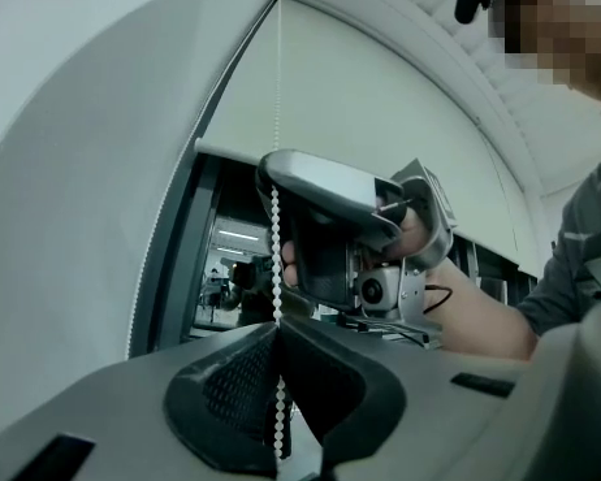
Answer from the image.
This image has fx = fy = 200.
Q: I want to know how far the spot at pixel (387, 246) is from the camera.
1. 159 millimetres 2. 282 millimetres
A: 1
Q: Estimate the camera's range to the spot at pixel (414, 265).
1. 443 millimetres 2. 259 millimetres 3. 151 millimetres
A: 3
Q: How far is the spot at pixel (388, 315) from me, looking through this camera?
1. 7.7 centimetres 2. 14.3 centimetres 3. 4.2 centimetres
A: 2
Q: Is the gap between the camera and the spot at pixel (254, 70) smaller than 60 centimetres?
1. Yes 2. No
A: 1
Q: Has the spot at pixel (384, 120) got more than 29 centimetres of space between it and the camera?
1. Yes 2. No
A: 1
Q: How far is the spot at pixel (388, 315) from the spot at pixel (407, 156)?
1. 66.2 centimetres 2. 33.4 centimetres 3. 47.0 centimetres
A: 3
